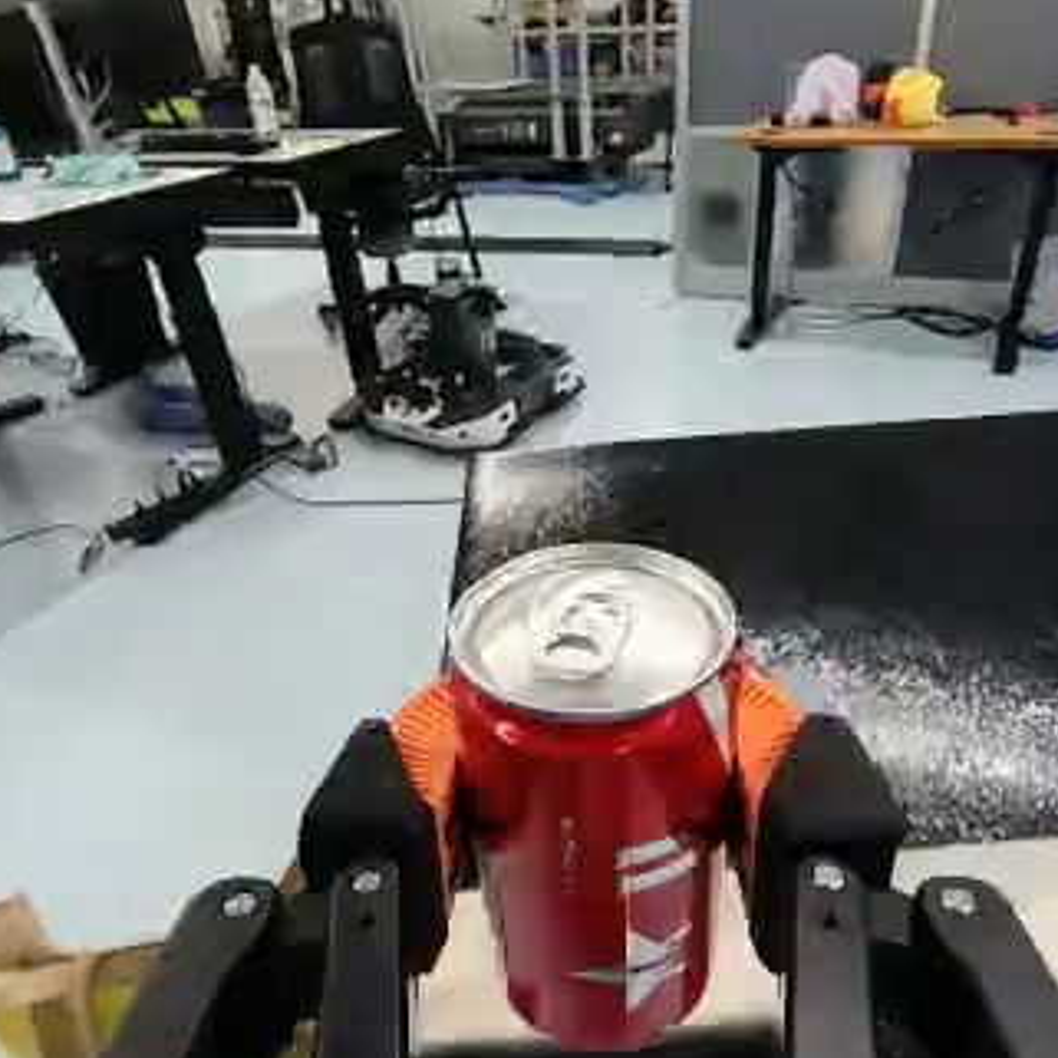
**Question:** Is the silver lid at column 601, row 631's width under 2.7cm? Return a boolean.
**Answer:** False

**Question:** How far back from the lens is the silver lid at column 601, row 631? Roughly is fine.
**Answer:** About 6in.

